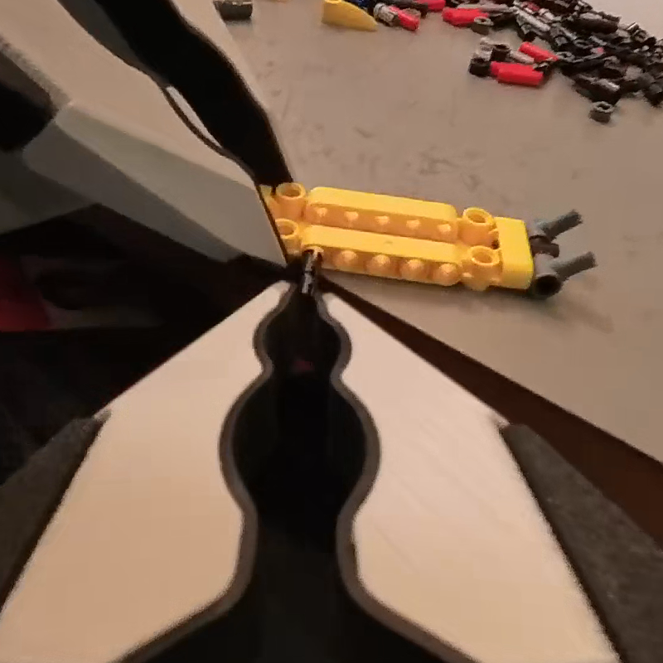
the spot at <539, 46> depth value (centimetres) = 28
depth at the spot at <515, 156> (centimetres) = 22
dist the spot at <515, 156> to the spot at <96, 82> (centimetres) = 14
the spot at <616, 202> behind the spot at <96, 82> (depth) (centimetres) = 9
